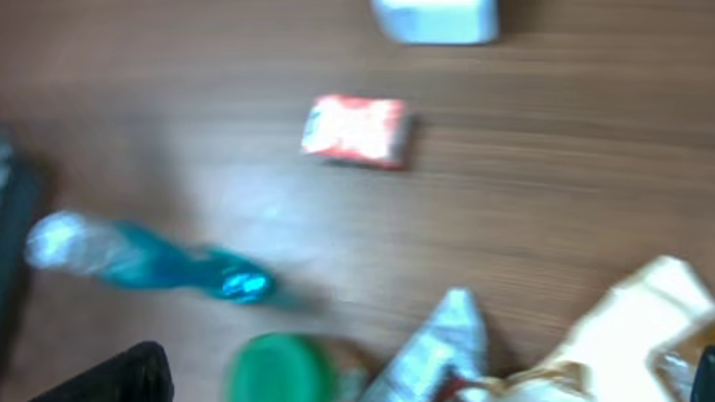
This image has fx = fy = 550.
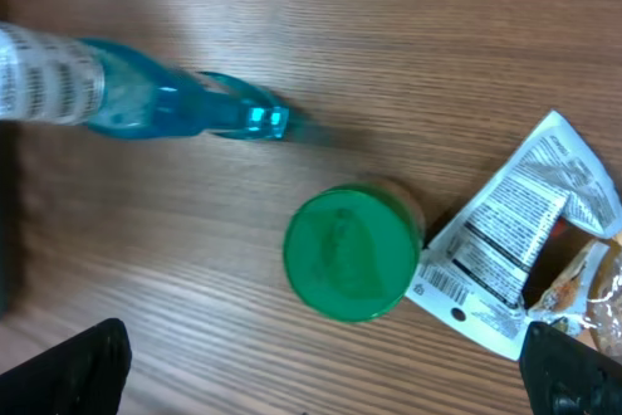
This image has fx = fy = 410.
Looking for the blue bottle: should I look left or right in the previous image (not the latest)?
Left.

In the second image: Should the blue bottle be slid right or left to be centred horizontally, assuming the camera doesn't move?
Right.

